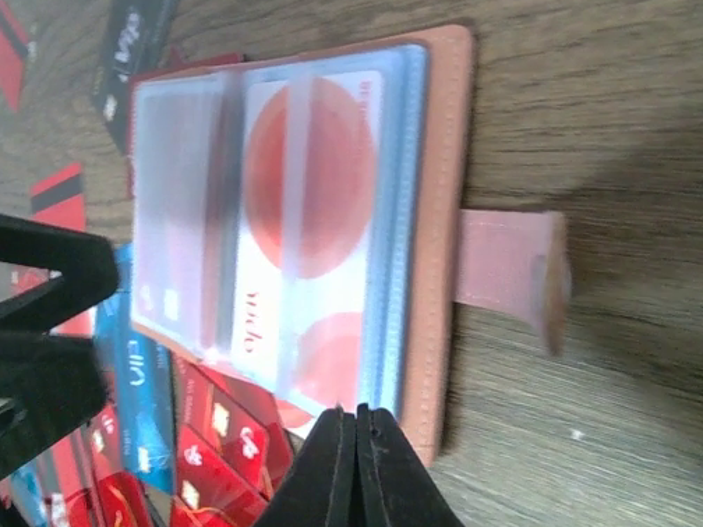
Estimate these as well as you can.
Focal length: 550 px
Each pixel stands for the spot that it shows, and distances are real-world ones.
If I drew a straight line from the spot at <477, 497> to the spot at <50, 365>, how long would it be?
Answer: 9.7 centimeters
Tell me if the spot at <342, 255> is farther away than the spot at <50, 365>. True or false?
Answer: true
The spot at <674, 147> further away than the spot at <117, 120>? True or false?
Answer: false
How far away from the viewer does the spot at <477, 497> sit?
Answer: 12.9 centimeters
